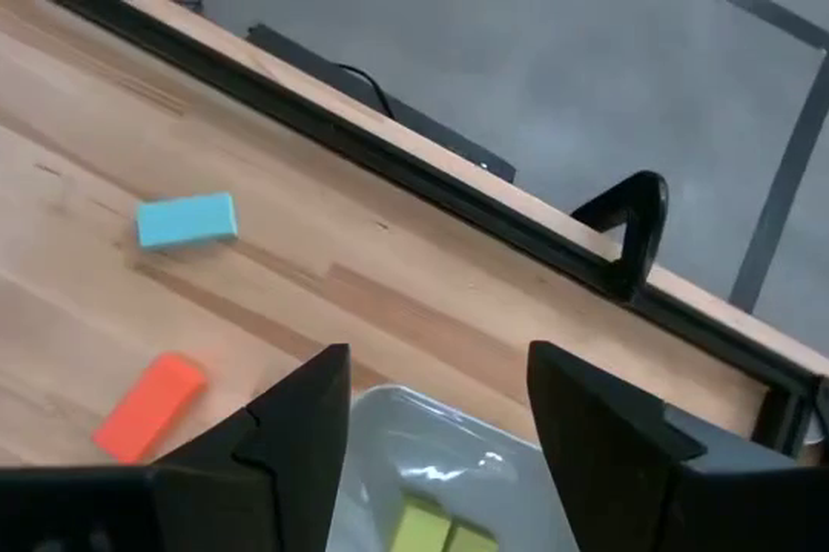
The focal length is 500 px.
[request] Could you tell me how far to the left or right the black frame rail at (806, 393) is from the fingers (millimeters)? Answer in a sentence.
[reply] Compared with the fingertips, the black frame rail at (806, 393) sits off to the side by 287 millimeters right.
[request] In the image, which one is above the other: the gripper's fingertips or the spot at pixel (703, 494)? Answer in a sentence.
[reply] In the image, the gripper's fingertips are above the spot at pixel (703, 494).
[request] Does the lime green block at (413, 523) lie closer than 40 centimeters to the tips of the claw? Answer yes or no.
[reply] yes
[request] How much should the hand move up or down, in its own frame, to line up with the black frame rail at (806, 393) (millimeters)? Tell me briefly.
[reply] Go 149 millimeters down.
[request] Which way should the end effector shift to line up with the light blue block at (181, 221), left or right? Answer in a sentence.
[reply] Compared with the jaws, the light blue block at (181, 221) is off to the left.
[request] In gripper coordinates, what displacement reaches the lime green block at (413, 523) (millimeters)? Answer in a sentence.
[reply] The gripper should go 1 millimeter left, 188 millimeters down and 133 millimeters forward.
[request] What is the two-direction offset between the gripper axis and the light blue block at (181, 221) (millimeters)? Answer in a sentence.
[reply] It's 156 millimeters left and 25 millimeters down in the gripper's frame.
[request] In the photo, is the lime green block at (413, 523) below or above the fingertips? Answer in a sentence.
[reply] The lime green block at (413, 523) appears below the fingertips in the photo.
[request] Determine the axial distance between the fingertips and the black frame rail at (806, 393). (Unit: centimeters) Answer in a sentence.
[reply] Projected onto the approach axis, the distance from the fingertips to the black frame rail at (806, 393) comes to 21.3 centimeters.
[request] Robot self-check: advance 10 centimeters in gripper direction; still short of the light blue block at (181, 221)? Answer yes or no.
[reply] yes
